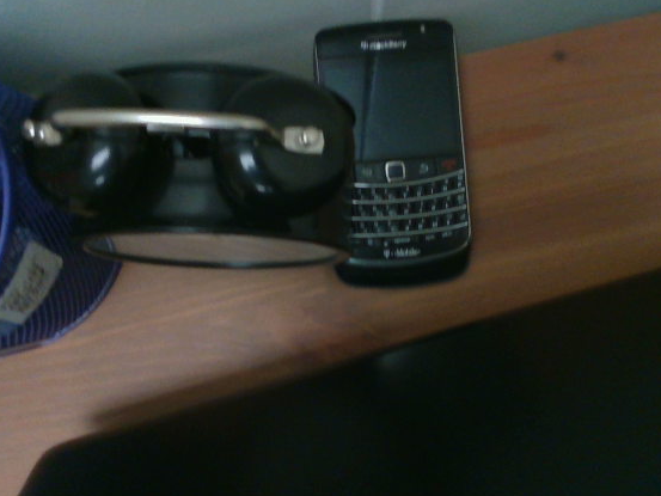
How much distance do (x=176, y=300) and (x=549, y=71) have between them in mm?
181

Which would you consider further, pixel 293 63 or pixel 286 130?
pixel 293 63

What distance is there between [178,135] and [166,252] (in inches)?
1.96

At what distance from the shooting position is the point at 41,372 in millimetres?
301

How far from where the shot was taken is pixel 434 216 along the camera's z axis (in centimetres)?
28.9

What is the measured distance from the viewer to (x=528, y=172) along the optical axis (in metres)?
0.299

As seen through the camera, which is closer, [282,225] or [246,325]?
[282,225]

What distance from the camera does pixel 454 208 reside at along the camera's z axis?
11.39 inches

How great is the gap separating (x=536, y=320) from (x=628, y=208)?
6.5cm

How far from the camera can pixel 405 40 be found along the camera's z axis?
288mm

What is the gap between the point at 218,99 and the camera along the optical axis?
0.689 feet

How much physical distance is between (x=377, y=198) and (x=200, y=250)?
0.283ft

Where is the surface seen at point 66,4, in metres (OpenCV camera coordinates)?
(-0.090, -0.083, 0.248)

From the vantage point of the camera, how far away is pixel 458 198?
0.289 meters

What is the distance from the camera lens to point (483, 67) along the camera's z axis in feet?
0.984

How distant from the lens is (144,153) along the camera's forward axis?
198mm

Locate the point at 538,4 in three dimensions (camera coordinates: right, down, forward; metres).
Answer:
(0.096, -0.113, 0.335)

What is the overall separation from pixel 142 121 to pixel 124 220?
0.135ft

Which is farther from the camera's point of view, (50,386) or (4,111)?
(50,386)

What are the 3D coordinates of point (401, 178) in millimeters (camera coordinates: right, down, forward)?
(28, -28, 289)

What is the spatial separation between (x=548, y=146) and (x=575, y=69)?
0.110 ft
